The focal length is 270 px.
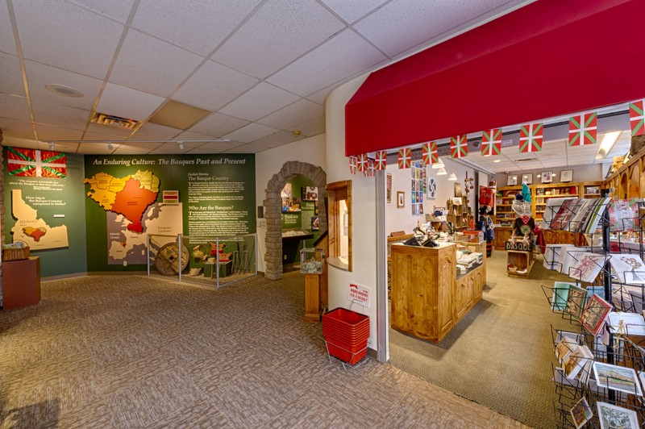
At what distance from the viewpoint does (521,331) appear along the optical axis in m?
3.43

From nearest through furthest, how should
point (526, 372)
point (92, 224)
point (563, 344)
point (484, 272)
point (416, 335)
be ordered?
point (563, 344) < point (526, 372) < point (416, 335) < point (484, 272) < point (92, 224)

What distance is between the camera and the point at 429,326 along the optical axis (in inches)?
125

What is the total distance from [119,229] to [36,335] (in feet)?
11.4

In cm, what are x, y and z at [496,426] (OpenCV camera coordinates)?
(127, 155, 194)

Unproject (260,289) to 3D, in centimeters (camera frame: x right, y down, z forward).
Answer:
(-126, 151, 537)

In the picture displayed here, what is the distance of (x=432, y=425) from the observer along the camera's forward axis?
196 cm

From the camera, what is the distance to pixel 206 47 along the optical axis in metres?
2.28

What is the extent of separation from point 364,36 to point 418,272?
2549mm

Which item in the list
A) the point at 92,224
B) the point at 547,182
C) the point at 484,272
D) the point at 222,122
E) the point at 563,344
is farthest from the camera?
the point at 547,182

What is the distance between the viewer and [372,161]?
2688 millimetres

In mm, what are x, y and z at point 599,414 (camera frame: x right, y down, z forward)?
(1502, 1086, 1439)

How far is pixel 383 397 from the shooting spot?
2.26 metres

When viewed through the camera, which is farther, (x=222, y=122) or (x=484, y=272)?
(x=484, y=272)

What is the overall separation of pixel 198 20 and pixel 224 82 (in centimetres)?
96

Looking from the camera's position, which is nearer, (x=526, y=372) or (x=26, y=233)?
(x=526, y=372)

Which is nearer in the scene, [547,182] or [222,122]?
[222,122]

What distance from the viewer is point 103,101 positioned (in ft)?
10.9

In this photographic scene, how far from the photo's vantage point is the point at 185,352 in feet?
9.84

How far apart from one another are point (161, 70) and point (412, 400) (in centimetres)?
382

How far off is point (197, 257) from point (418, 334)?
5145 mm

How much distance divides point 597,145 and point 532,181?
366 cm

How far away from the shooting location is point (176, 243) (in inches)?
242
